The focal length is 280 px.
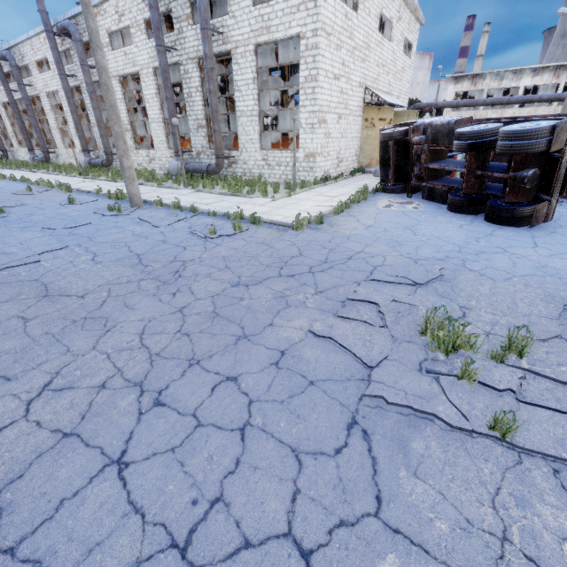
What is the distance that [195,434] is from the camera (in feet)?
8.98

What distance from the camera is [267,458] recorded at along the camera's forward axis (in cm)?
252

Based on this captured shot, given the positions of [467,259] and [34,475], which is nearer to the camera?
[34,475]

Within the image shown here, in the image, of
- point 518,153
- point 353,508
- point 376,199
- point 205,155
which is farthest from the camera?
point 205,155

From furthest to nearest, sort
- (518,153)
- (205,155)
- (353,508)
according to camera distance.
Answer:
(205,155) > (518,153) > (353,508)

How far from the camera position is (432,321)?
4262 mm

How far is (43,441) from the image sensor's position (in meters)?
2.70

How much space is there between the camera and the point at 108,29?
20.5 metres

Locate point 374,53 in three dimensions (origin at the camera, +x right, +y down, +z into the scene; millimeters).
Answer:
(5956, -15078, 18594)

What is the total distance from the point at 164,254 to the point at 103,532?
5.78 m

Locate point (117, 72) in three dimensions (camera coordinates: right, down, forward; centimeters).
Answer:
(-1273, -1619, 2172)

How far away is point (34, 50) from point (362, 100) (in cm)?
3149

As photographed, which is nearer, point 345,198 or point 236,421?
point 236,421

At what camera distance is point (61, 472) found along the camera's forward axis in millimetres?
2445

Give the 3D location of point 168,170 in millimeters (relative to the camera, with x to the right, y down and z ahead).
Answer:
(-8517, -8386, 21047)

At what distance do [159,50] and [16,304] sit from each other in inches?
756

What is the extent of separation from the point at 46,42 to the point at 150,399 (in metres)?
37.3

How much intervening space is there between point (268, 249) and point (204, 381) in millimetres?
4396

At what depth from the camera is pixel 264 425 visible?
2809 millimetres

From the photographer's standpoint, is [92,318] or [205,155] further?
[205,155]

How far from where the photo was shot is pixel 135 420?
2.89 meters

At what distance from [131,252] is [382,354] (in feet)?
21.1

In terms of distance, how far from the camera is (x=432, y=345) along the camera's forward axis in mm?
3834
